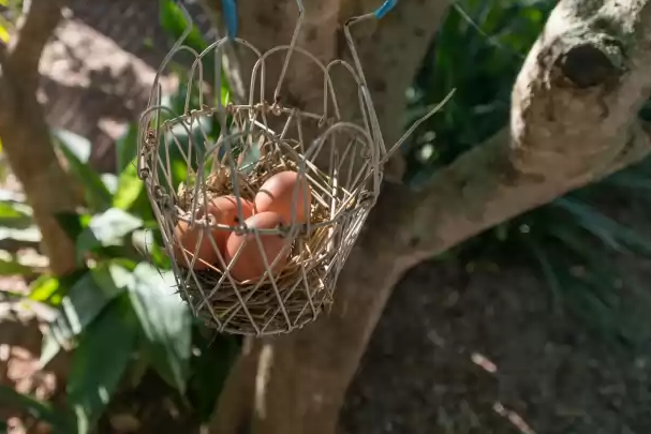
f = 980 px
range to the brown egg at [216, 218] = 62.7 centimeters
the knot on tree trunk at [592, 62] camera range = 61.4 centimeters
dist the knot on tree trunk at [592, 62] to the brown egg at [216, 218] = 25.7 centimeters
